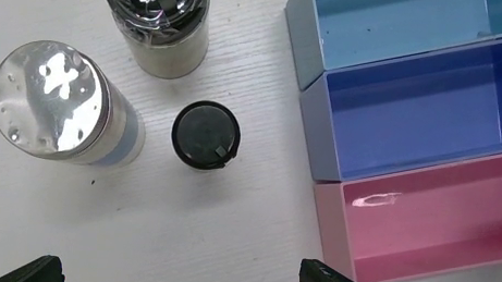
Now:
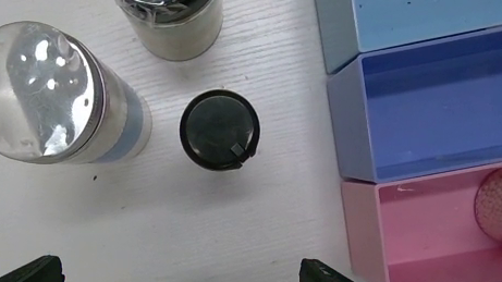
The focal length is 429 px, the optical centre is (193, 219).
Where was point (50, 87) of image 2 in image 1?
[65, 94]
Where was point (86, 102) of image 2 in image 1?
[95, 108]
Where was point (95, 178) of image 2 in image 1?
[93, 182]
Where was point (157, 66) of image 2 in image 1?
[150, 83]
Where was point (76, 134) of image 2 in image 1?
[86, 134]
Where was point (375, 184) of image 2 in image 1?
[340, 182]
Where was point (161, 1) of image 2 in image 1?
[157, 26]
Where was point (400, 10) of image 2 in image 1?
[362, 36]
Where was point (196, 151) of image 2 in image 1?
[186, 154]
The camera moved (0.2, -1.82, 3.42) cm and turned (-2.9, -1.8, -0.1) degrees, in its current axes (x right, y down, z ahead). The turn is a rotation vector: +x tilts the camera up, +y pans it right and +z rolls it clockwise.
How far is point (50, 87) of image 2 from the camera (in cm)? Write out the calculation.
Same point in image 1: (65, 94)
Lens distortion: small
Corrected for the turn = (65, 94) rotated by (2.9, 1.8, 0.1) degrees = (78, 71)
Shift in x = 78 - 50 = 28 px
Pixels from centre = 78 - 193 = -115 px
Depth = (focal length * move right - pixels from centre * move ahead) / shift = (429 * 0.2 - (-115) * 3.42) / 28 = (85.8 - (-393.3)) / 28 = 479.1 / 28 = 17.1 cm
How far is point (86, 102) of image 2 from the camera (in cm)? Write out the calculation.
Same point in image 1: (95, 108)
Lens distortion: small
Corrected for the turn = (95, 108) rotated by (2.9, 1.8, 0.1) degrees = (108, 85)
Shift in x = 108 - 86 = 22 px
Pixels from centre = 108 - 193 = -85 px
Depth = (focal length * move right - pixels from centre * move ahead) / shift = (429 * 0.2 - (-85) * 3.42) / 22 = (85.8 - (-290.7)) / 22 = 376.5 / 22 = 17.1 cm
